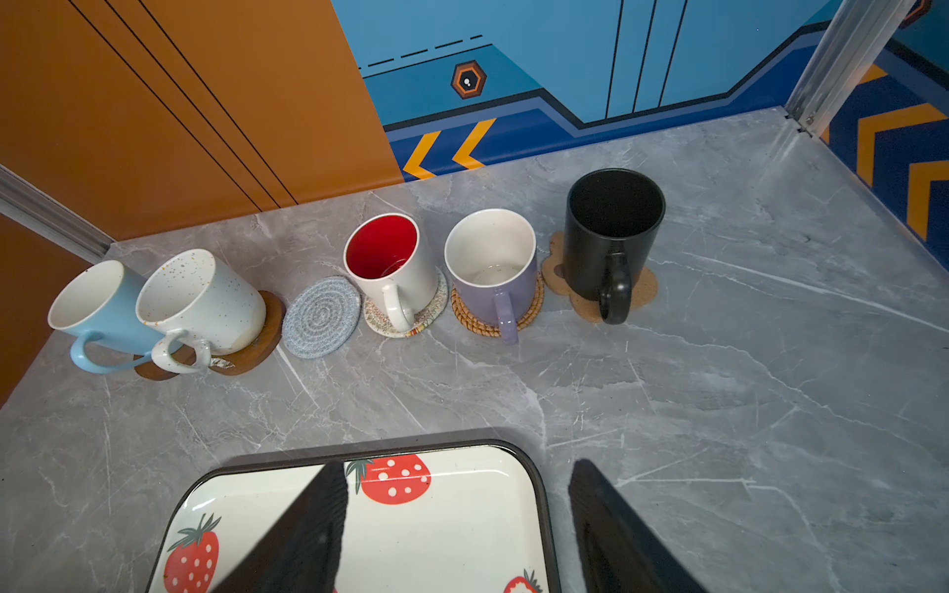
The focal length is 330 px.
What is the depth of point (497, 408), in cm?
32.5
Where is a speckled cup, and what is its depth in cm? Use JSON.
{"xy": [205, 303], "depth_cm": 34.5}
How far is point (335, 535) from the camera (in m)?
0.086
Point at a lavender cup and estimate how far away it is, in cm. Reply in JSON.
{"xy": [493, 272], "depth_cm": 39.0}
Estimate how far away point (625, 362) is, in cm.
32.2
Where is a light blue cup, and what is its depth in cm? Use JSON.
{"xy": [103, 308], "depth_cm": 34.9}
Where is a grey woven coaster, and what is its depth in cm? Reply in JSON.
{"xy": [322, 317], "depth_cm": 42.1}
